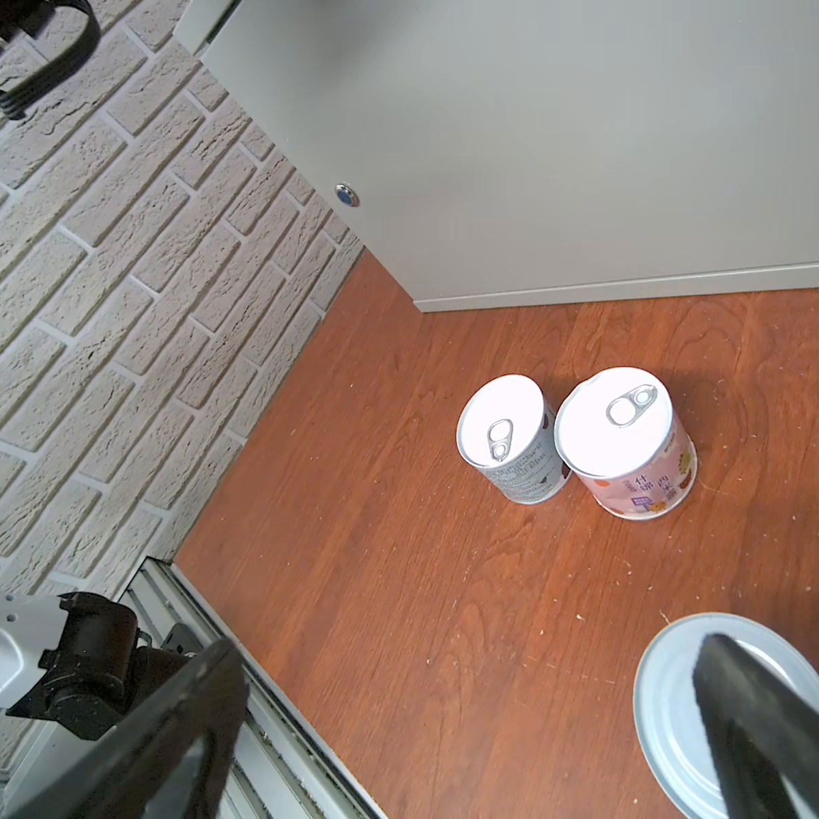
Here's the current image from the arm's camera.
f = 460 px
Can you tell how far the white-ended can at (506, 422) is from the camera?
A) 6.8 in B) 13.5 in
B)
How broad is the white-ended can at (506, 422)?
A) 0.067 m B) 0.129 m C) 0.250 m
A)
